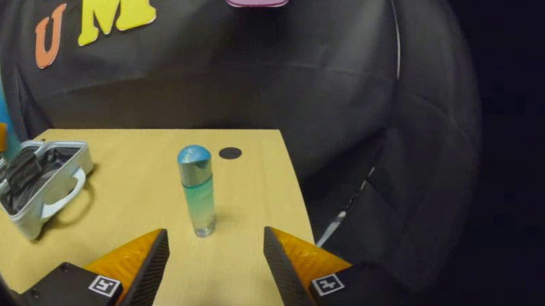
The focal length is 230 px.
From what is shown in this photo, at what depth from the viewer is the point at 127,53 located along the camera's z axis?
526 mm

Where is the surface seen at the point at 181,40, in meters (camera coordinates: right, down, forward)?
(-0.241, -0.373, 0.537)

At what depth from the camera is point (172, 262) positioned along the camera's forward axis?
0.273 m

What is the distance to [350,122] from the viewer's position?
733 millimetres

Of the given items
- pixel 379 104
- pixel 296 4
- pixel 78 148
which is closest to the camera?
pixel 78 148

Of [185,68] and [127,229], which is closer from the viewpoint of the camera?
[127,229]

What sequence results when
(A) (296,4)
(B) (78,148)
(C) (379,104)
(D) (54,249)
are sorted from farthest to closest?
(C) (379,104), (A) (296,4), (B) (78,148), (D) (54,249)

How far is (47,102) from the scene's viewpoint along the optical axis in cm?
54.3

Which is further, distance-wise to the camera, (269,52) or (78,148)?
(269,52)

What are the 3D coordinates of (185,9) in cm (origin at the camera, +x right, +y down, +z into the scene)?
(-21.5, -47.0, 48.9)

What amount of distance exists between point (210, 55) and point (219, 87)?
114 millimetres

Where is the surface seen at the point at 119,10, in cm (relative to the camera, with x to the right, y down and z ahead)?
(-42.8, -51.3, 44.3)

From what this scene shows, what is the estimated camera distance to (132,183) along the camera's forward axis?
16.66 inches

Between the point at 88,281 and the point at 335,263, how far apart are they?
0.112 metres

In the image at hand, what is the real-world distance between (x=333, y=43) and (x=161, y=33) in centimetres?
50.6

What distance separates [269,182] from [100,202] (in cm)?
36.1

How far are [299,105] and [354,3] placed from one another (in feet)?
1.412

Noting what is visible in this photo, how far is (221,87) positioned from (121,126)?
39.5cm

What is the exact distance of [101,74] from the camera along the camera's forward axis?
54.6 centimetres

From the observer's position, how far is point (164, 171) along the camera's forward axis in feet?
1.567

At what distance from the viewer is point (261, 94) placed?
656mm

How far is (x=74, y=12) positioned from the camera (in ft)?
1.280

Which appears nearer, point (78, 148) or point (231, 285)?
point (231, 285)
